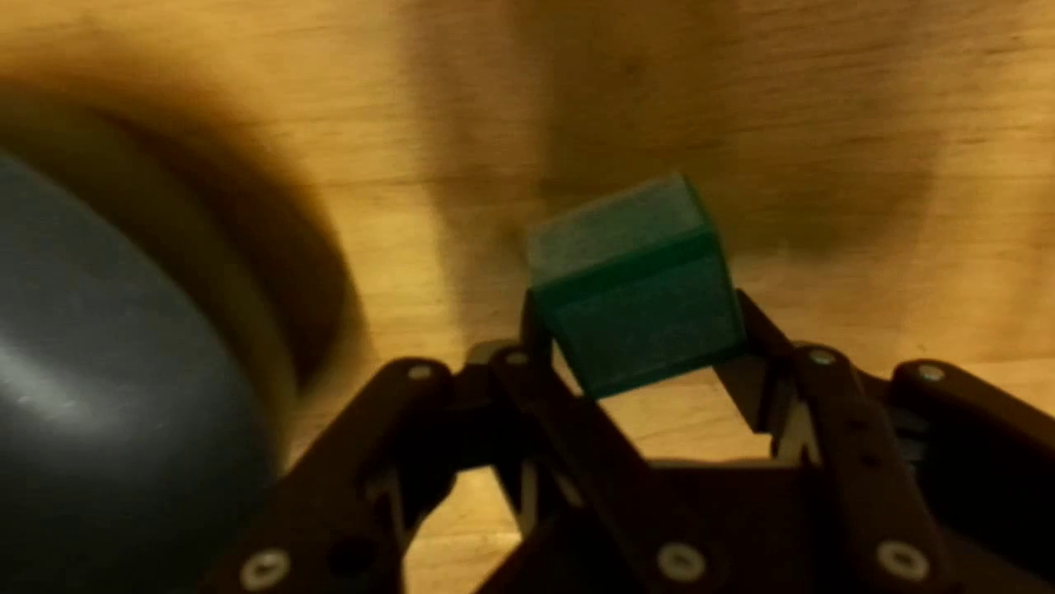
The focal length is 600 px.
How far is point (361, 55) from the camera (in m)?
0.162
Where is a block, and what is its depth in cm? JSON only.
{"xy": [639, 281], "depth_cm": 13.0}
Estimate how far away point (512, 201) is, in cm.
18.1
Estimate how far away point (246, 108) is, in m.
0.171
